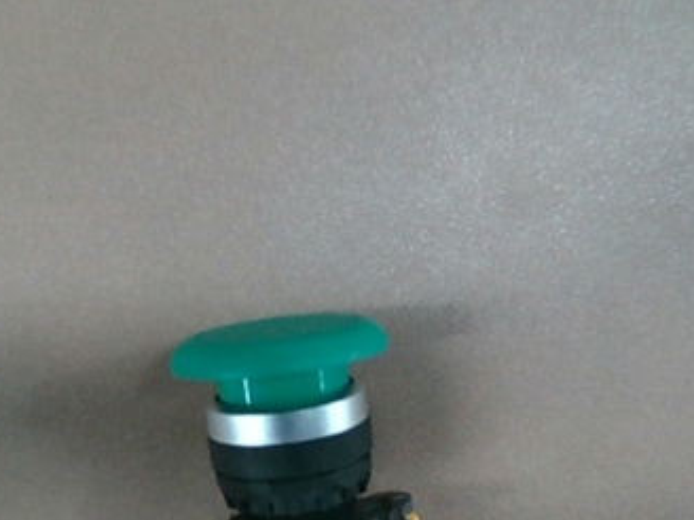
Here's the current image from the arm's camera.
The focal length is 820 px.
Q1. Which is the more faraway one, the surface at (392, 201) or the surface at (295, 489)?
A1. the surface at (392, 201)

Q2. What is the direct line distance between the surface at (392, 201) and the surface at (621, 444)? Roughly is fine.
A2. 67 millimetres

Q3. Find the distance between the surface at (290, 214) and the surface at (153, 409). Roughly is fine.
A3. 47 millimetres

Q4. How far into the scene is the surface at (290, 214), counting from the camera? Roughly is fine.
A4. 162 millimetres

Q5. how far away is the surface at (587, 463) from the camera in this shot
Roughly is fine.
A5. 162 millimetres

Q6. Quick check: how far is the surface at (204, 157) from the surface at (587, 463)? Roughly is fine.
A6. 98 millimetres

Q7. distance camera the surface at (204, 157)
Roughly is fine.
A7. 162 millimetres

